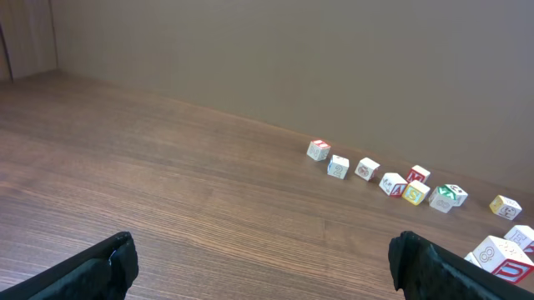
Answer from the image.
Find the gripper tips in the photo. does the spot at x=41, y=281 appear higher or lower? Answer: lower
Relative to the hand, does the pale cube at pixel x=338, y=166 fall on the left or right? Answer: right
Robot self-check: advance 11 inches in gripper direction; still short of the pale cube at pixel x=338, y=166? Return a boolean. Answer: true
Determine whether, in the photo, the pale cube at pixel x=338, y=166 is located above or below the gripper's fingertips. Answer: above
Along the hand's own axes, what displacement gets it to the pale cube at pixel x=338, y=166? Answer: 5.0 inches to the right, 6.7 inches down, 14.1 inches forward
